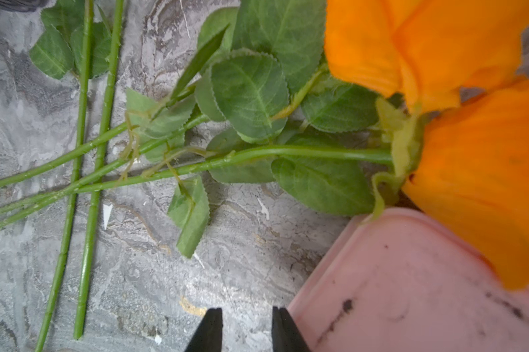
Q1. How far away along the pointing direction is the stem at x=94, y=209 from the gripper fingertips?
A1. approximately 85 millimetres

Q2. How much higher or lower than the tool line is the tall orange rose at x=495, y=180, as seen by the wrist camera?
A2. 63 millimetres up

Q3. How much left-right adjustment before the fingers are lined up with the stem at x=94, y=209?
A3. 121 millimetres left

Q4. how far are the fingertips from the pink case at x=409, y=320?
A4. approximately 61 millimetres

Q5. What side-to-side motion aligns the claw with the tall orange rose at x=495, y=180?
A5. 66 millimetres right

